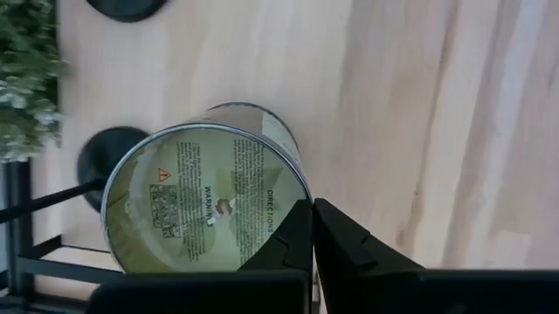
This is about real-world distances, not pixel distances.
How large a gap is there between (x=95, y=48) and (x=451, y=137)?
355 mm

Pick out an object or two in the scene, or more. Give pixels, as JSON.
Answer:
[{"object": "glass candle jar", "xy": [205, 201]}]

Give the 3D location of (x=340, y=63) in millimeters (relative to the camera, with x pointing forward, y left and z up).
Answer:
(185, -38, 63)

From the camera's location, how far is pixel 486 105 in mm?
315

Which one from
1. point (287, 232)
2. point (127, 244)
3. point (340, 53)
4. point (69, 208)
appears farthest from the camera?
point (69, 208)

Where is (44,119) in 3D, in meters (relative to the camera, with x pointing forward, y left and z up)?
(0.198, 0.168, 0.028)

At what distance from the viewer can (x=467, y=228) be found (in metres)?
0.339

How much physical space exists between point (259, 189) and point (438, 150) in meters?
0.280

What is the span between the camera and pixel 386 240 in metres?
0.350

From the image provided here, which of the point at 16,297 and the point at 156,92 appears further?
the point at 16,297

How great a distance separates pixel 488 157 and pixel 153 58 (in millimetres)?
360

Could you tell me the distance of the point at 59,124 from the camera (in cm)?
20.7

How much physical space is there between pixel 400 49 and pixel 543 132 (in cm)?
18.7

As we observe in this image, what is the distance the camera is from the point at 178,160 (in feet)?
0.395

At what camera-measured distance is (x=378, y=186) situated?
0.341m

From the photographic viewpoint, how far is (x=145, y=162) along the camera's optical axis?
0.116 meters

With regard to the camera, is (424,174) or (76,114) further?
(424,174)

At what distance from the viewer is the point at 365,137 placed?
13.11 inches
